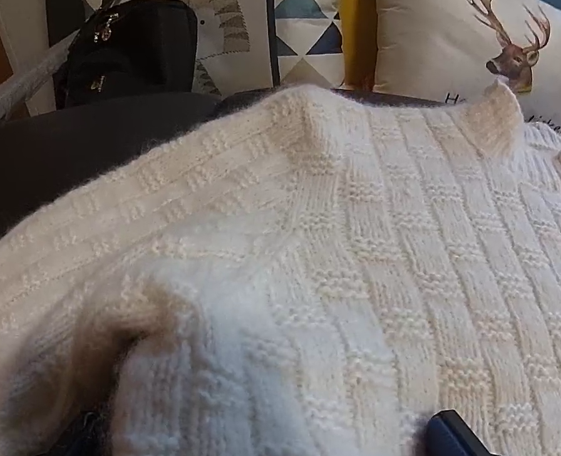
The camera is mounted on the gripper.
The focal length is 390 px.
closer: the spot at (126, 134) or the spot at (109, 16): the spot at (126, 134)
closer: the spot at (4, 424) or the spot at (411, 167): the spot at (4, 424)
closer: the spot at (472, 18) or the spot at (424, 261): the spot at (424, 261)
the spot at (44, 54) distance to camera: 62 cm
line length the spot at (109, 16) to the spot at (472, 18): 63 cm
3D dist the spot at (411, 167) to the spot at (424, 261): 6 cm
